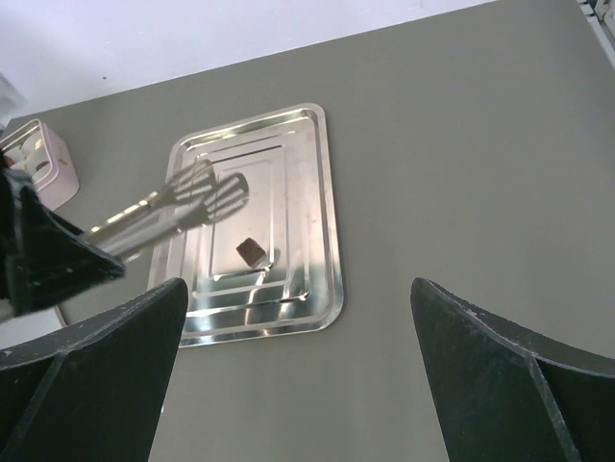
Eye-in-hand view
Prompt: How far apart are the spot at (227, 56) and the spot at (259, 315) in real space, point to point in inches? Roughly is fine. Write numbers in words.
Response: twenty inches

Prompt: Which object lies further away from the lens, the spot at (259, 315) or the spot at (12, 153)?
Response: the spot at (12, 153)

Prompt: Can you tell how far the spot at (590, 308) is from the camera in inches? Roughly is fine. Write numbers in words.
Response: fourteen inches

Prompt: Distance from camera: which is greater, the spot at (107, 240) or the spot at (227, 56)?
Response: the spot at (227, 56)

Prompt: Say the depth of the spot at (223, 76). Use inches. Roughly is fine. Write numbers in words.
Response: twenty-seven inches

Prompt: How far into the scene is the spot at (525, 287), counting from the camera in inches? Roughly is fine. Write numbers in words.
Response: fifteen inches

